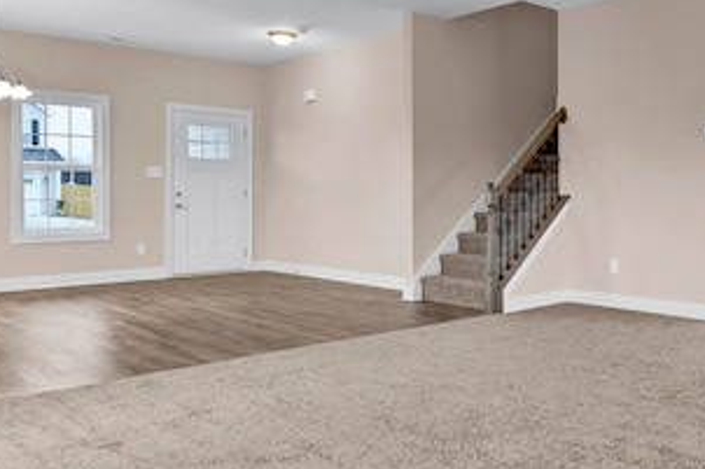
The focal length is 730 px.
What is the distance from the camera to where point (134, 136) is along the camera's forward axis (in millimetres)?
8890

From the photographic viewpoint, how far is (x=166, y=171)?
9.14 metres

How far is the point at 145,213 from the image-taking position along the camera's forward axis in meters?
9.01

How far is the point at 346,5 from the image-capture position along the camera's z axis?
6.63 metres

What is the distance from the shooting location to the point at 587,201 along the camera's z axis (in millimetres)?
6144

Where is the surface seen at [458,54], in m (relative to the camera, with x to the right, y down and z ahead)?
(1.08, -1.81, 7.15)

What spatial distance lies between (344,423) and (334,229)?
5.40 meters

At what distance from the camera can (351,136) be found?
27.1 feet

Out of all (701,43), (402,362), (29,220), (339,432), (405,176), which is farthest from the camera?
(29,220)

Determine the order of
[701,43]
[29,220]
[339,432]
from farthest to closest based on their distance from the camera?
[29,220]
[701,43]
[339,432]

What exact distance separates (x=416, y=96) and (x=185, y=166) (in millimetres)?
3580

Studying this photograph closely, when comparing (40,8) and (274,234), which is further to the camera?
(274,234)

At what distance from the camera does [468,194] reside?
7.33 m

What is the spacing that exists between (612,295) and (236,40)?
495 centimetres

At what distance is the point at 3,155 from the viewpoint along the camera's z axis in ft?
26.9

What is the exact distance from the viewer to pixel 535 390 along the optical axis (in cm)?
357

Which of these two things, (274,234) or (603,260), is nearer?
(603,260)

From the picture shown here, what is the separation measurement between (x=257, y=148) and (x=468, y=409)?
6.92m

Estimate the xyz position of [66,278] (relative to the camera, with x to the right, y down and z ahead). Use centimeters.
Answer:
(-291, 44, 858)

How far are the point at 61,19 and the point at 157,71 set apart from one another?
1.51 meters

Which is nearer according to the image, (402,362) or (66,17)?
(402,362)

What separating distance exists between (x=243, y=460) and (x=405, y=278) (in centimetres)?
460

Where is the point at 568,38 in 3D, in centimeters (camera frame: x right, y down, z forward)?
(195, -179, 626)
